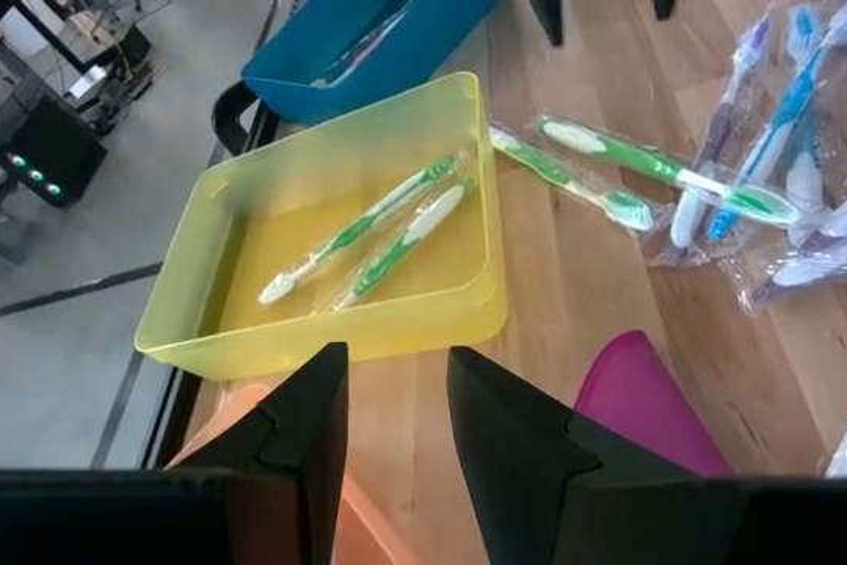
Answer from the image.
Operator: Suppose the yellow bin near [273, 201] gets bumped leftward in the photo. Does that move it toward the centre?
Robot: no
Operator: Suppose the yellow bin near [273, 201] gets nudged to the left in the picture; would it end up more centred?
Robot: no
